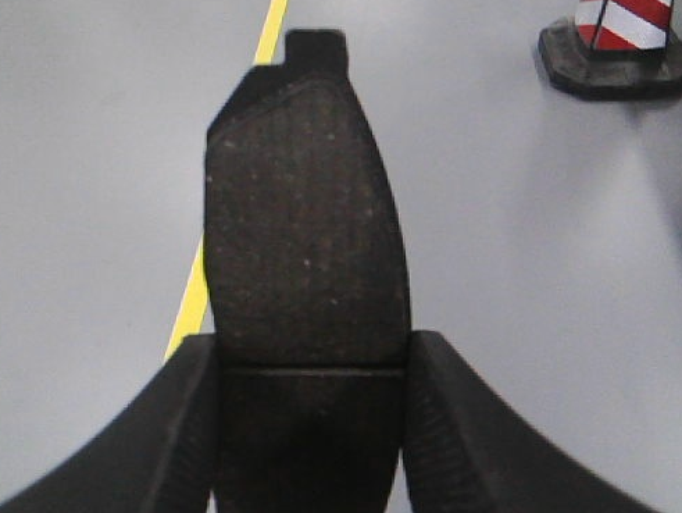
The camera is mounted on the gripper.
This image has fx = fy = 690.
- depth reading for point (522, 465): 0.09 m.
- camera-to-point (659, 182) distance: 1.62 m.
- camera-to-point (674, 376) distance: 1.27 m.
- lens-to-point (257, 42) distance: 2.14 m.
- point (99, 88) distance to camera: 2.00 m.
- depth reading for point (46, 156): 1.78 m.
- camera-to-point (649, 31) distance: 1.79 m.
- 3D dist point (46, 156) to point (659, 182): 1.52 m.
